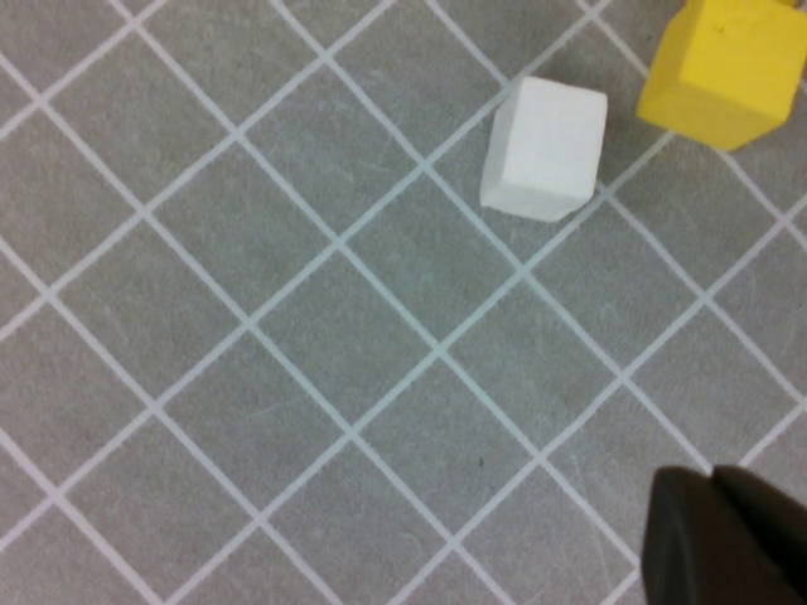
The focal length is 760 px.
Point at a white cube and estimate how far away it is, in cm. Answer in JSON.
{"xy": [545, 148], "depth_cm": 21.8}
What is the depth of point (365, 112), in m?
0.25
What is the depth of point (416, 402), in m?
0.24
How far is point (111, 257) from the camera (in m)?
0.24
